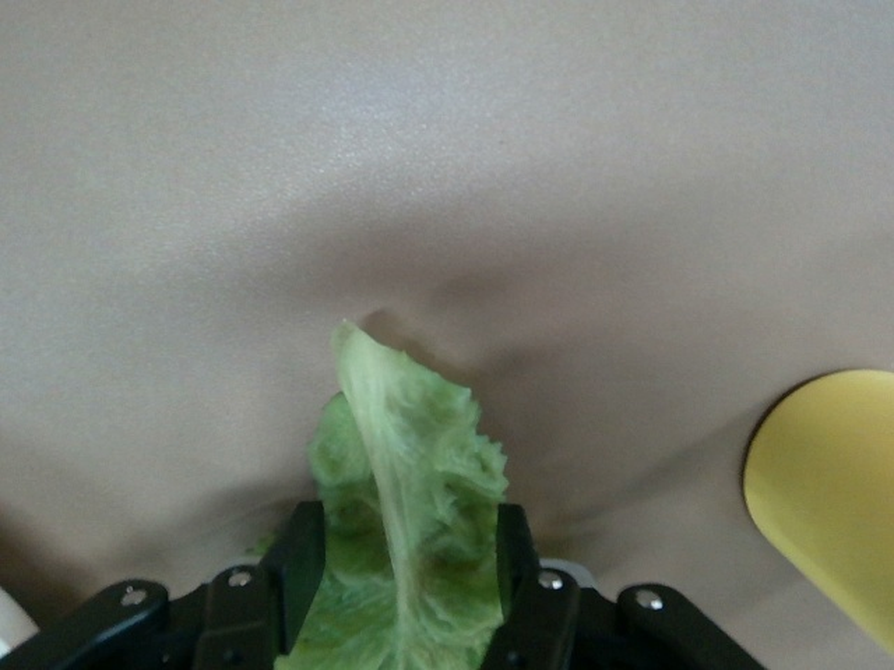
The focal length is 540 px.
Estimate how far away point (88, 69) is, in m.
0.14
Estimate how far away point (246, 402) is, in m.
0.16
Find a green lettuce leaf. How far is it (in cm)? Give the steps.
Pixel: (411, 482)
Endpoints: (320, 497), (495, 524)
Apparent size = √((495 - 320)² + (524 - 497)²) = 177 px
Real size ≈ 5.0 cm
Depth = focal length × real size / apparent size = 540 × 5.0 / 177 = 15.3 cm
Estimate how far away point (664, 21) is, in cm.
14.0
